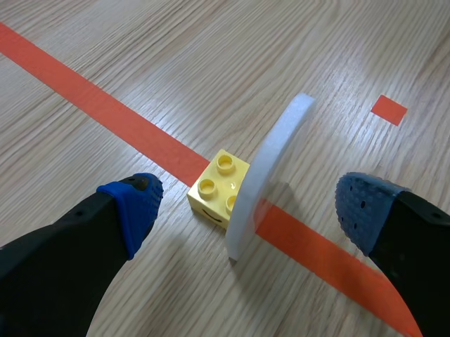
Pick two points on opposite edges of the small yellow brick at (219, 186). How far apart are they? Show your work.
Physical size ≈ 3.5 cm
Opposite edges: (204, 215), (236, 157)
Size in the image = √((236 − 204)² + (215 − 157)²) = 66 px
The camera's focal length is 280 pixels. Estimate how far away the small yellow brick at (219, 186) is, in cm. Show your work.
Depth = focal length × physical size ÷ size in the image = 280 × 3.5 ÷ 66 = 14.8 cm
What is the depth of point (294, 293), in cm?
13.7
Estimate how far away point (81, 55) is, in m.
0.20
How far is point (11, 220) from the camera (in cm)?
14.8
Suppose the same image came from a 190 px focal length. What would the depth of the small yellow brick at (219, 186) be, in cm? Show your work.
Depth = focal length × physical size ÷ size in the image = 190 × 3.5 ÷ 66 = 10.1 cm
